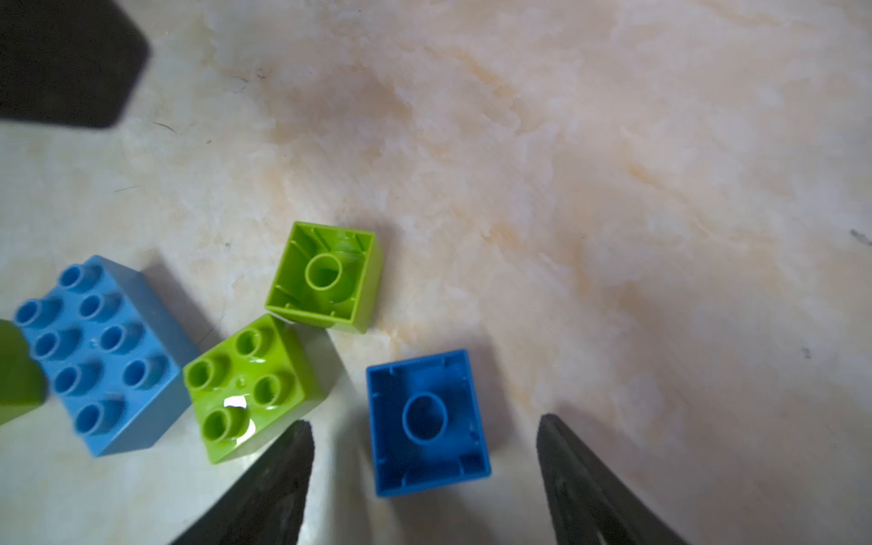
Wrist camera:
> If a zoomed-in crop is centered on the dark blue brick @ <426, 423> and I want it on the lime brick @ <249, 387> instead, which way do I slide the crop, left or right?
left
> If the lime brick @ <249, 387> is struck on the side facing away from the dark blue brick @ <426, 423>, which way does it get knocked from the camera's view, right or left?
right
